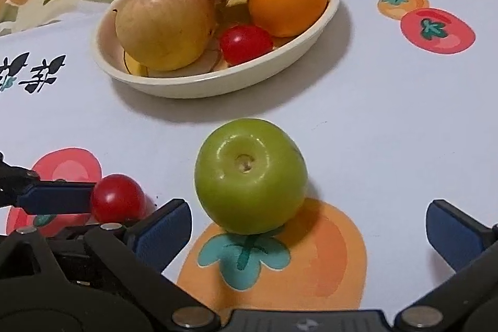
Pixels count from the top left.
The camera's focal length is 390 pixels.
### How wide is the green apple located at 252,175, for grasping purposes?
5.0 centimetres

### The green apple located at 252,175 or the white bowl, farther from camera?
the white bowl

